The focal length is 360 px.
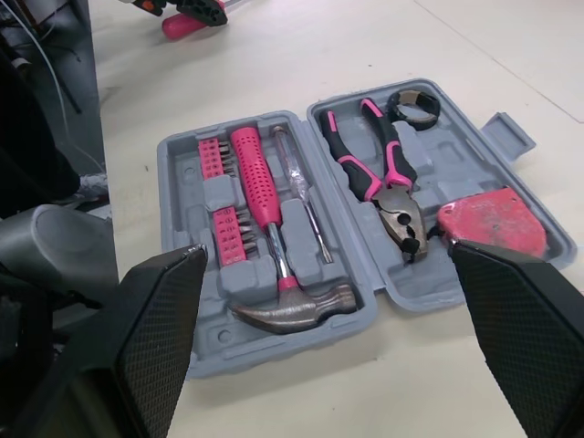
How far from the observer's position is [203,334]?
0.21 metres

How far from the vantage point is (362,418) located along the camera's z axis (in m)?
0.19

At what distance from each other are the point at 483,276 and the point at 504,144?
0.730 feet

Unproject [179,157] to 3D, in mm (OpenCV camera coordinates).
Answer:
(-97, -55, 308)

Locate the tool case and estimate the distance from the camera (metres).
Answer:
(455, 151), 0.280 metres

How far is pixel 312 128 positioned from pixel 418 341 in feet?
0.60

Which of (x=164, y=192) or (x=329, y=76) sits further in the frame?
(x=329, y=76)

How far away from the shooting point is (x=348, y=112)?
1.058 ft

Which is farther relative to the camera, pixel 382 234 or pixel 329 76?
pixel 329 76

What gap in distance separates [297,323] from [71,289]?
279mm

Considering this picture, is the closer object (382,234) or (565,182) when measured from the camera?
(382,234)

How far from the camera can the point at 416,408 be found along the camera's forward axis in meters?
0.19

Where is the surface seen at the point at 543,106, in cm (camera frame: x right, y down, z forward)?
(22.9, -10.6, 32.7)

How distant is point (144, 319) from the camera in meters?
0.06

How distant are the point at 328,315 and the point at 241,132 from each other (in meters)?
0.17

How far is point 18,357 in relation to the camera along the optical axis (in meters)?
0.26

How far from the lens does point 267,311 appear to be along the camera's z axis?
0.21 meters

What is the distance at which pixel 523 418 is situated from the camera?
7.2 cm
